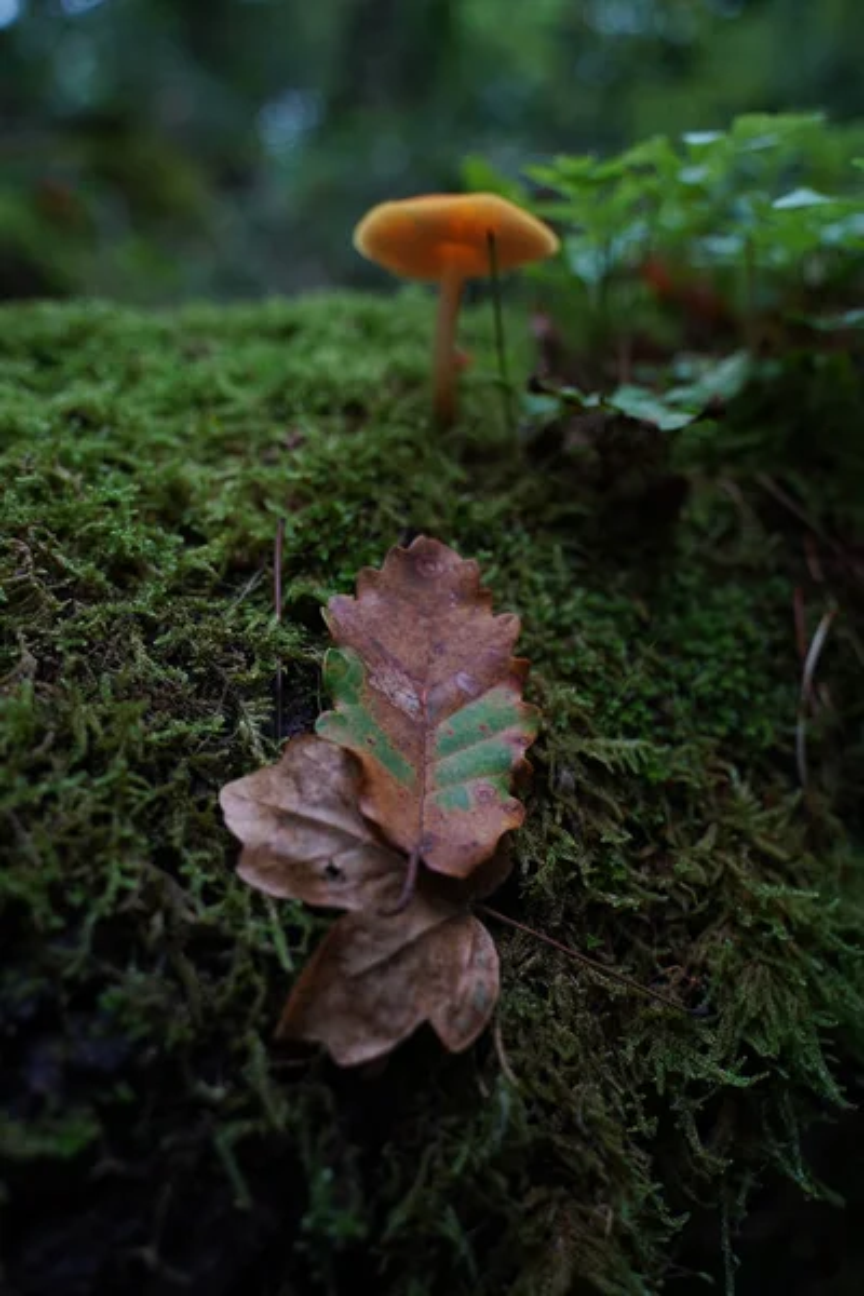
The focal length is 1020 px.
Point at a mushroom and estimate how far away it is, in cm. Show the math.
Location: (450, 258)
Opposite edges: (437, 422), (463, 195)
Apparent size = √((463 - 437)² + (422 - 195)²) = 228 px
Physical size ≈ 5.8 cm
Depth = focal length · physical size / apparent size = 1020 · 5.8 / 228 = 25.9 cm
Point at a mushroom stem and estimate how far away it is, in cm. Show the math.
Location: (446, 348)
Opposite edges: (441, 426), (452, 266)
Apparent size = √((452 - 441)² + (426 - 266)²) = 160 px
Physical size ≈ 4.4 cm
Depth = focal length · physical size / apparent size = 1020 · 4.4 / 160 = 28.1 cm
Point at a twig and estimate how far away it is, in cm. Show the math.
Location: (279, 616)
Opposite edges: (279, 519), (279, 741)
Apparent size = 741 - 519 = 222 px
Physical size ≈ 5.0 cm
Depth = focal length · physical size / apparent size = 1020 · 5.0 / 222 = 23.0 cm
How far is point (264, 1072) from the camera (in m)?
0.17
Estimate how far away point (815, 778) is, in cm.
25.6
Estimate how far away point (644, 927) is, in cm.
21.4
